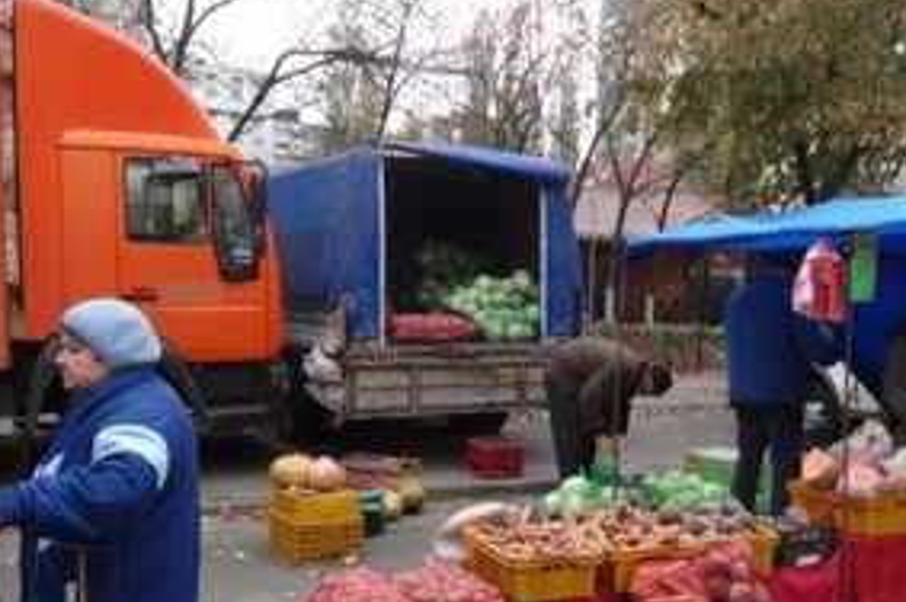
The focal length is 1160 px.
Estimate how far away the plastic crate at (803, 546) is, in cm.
564.8
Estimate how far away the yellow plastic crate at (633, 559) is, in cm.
516.4
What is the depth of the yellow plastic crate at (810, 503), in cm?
607.8
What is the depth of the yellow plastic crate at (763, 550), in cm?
549.8
